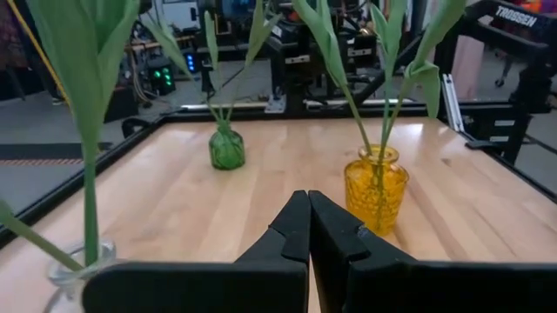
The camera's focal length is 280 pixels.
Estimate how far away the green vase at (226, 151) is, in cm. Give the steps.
Physical size ≈ 8.8 cm
Opposite edges: (223, 122), (229, 170)
Apparent size = sqrt((229 - 223)^2 + (170 - 122)^2) = 48 px
Depth = focal length * physical size / apparent size = 280 * 8.8 / 48 = 51.3 cm
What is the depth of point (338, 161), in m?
0.532
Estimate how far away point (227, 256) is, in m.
0.325
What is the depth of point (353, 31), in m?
0.558
